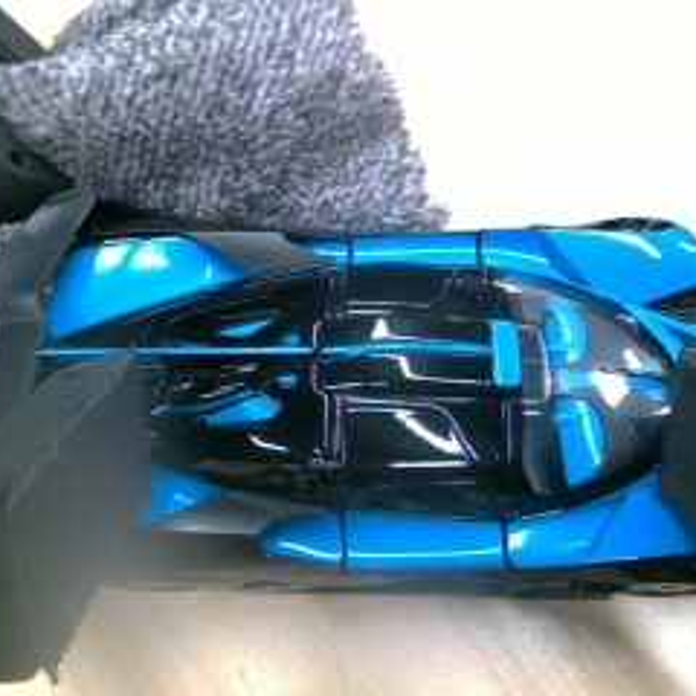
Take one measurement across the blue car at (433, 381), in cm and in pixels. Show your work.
Actual size ≈ 6.2 cm
Edge pixels: (433, 233), (433, 584)
Size in the image = 584 - 233 = 351 px
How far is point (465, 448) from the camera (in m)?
0.094
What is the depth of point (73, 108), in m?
0.111
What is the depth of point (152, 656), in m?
0.112
